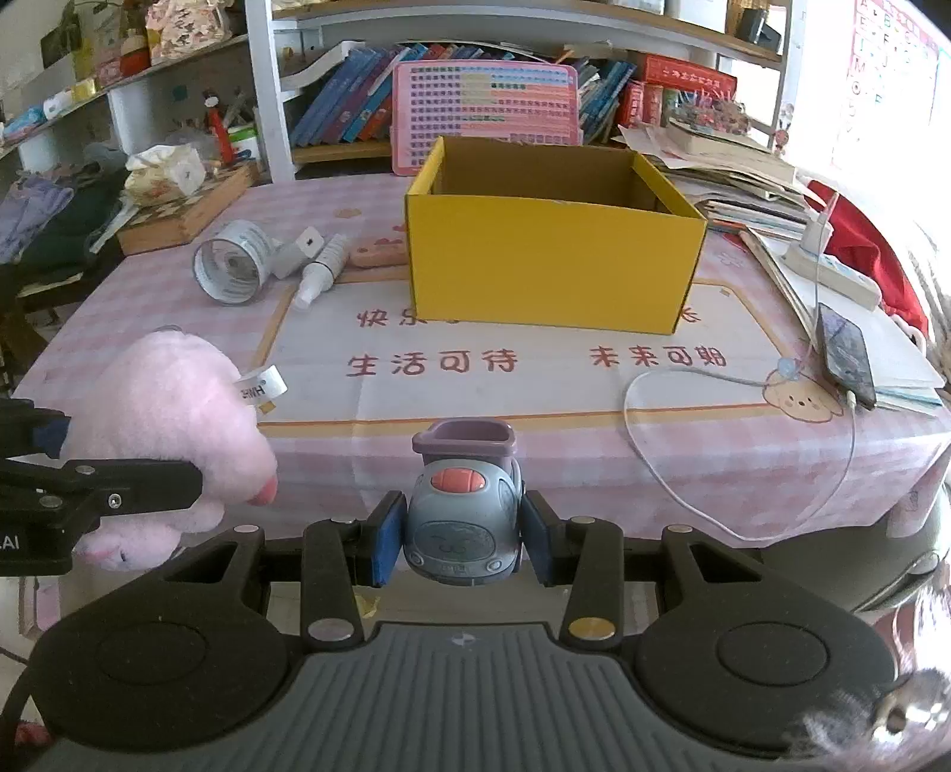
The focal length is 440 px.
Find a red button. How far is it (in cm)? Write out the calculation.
Location: (450, 481)
Edges: (430, 480), (485, 480)
Apparent size = 485 - 430 = 55 px
Physical size ≈ 1.7 cm
Distance = focal length * physical size / apparent size = 440 * 1.7 / 55 = 13.6 cm
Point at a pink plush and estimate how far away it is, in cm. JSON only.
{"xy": [166, 400], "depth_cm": 12.5}
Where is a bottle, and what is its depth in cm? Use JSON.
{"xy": [318, 277], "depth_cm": 40.2}
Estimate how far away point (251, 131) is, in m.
0.689
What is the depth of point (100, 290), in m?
0.477
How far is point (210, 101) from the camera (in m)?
0.587
